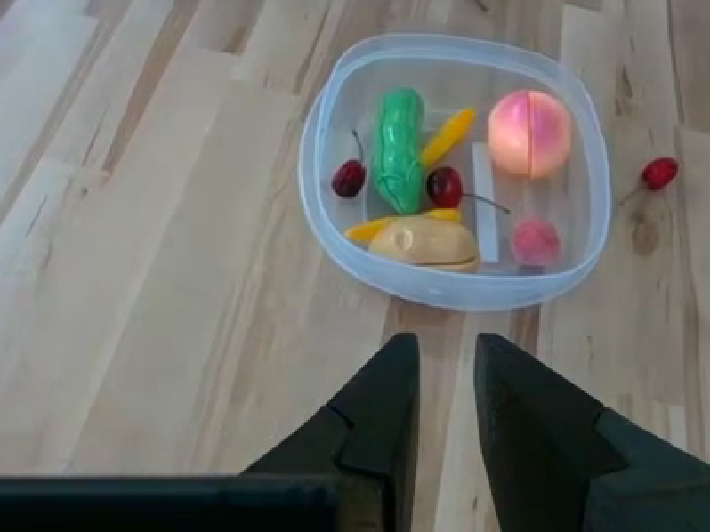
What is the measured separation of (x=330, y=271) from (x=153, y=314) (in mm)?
96

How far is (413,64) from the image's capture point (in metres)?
0.350

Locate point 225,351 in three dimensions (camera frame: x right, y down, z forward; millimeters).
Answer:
(-67, 45, 308)

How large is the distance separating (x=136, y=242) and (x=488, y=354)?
0.280 meters

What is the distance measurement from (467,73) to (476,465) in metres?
0.232

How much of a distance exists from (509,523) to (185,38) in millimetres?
397

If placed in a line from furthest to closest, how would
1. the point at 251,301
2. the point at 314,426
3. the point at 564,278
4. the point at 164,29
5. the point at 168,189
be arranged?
the point at 164,29 → the point at 168,189 → the point at 251,301 → the point at 564,278 → the point at 314,426

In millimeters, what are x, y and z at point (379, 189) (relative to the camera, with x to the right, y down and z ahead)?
(15, -44, 331)

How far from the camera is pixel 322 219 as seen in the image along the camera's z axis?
0.309 metres

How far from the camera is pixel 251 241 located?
338 mm

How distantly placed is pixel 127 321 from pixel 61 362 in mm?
36

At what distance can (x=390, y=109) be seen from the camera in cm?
34.1

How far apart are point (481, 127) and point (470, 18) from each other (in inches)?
4.30

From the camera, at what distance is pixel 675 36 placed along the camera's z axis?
0.438m

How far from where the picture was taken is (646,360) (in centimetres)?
31.6

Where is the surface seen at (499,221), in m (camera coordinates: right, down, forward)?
(0.089, -0.027, 0.347)

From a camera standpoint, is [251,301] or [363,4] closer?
[251,301]

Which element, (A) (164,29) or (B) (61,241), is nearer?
(B) (61,241)

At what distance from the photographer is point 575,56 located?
1.377ft

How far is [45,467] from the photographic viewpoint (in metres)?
0.281

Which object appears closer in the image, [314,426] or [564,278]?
[314,426]

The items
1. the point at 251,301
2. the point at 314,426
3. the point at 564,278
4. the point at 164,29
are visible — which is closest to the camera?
the point at 314,426

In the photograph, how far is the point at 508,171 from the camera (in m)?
0.362
